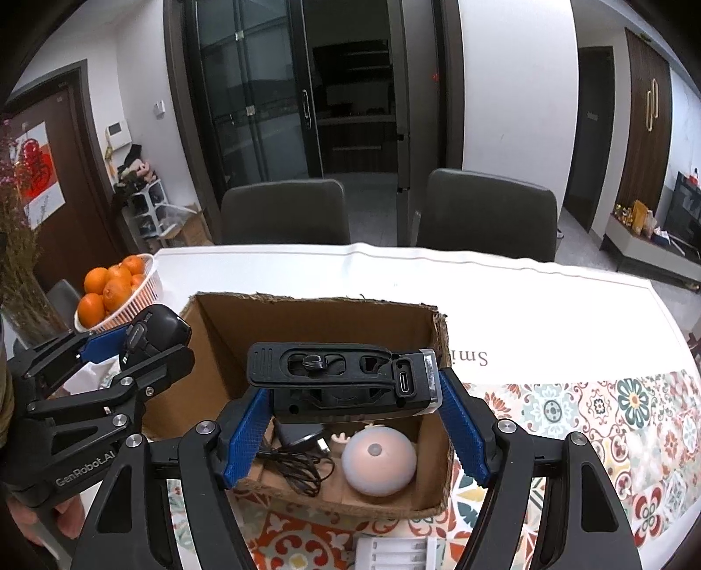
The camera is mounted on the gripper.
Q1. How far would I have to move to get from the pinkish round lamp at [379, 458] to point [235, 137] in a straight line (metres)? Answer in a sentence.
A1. From the pinkish round lamp at [379, 458] to point [235, 137] it is 1.697 metres.

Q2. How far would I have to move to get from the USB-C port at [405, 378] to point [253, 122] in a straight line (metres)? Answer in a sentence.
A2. From the USB-C port at [405, 378] to point [253, 122] it is 1.619 metres.

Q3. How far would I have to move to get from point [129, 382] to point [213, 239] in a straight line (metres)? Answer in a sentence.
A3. From point [129, 382] to point [213, 239] it is 1.870 metres.

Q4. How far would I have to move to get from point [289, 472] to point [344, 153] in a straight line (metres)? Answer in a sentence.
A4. From point [289, 472] to point [344, 153] it is 3.297 metres.

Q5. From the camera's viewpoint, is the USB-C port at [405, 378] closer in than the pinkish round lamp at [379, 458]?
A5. Yes

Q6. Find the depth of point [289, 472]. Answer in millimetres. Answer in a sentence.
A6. The estimated depth of point [289, 472] from the camera is 229 millimetres.

